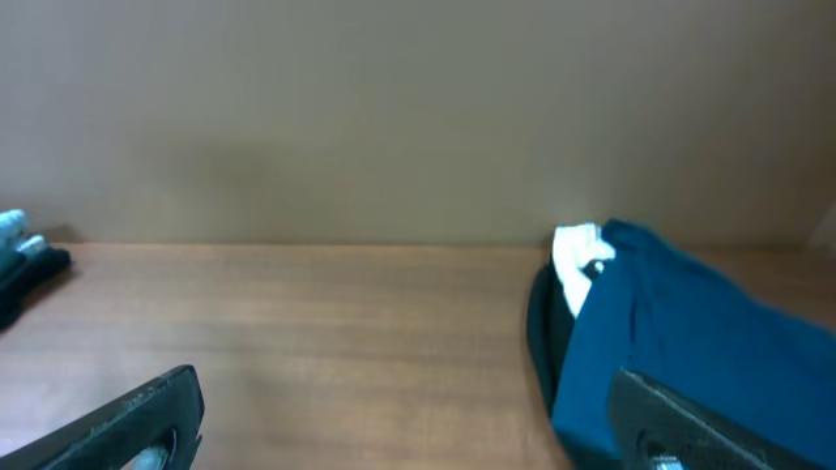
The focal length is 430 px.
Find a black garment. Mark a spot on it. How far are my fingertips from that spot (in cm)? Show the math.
Where the fingertips would meet: pixel (413, 389), depth ≈ 9.5 cm
Black garment: pixel (550, 321), depth ≈ 47.0 cm
Forward = object depth - fingertip depth = 47.0 - 9.5 = 37.5 cm
Right of the fingertips ≈ 15.2 cm
Down from the fingertips ≈ 6.3 cm
Distance = sqrt(forward^2 + right^2 + down^2) = sqrt(37.5^2 + 15.2^2 + 6.3^2) = 41.0 cm
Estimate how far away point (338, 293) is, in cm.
55.3
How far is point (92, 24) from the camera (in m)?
0.506
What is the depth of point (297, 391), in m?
0.419
